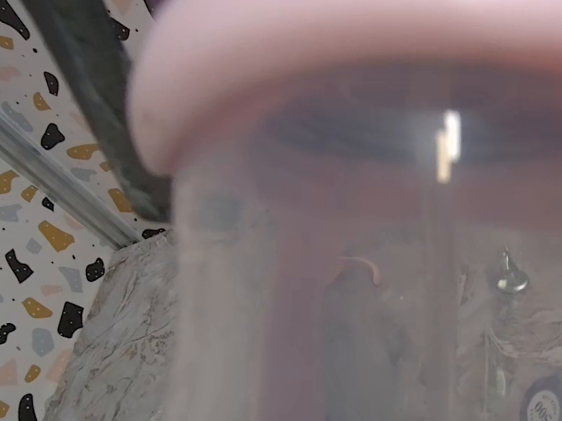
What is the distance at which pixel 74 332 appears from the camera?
2.623 feet

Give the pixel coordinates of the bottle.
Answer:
(411, 384)

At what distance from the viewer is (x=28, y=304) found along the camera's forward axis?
767 mm

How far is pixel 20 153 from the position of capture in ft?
2.66

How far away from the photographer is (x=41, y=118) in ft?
2.63

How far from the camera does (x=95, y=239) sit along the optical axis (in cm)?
90.0

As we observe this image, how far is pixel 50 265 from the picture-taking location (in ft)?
2.67

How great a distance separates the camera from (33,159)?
828 millimetres
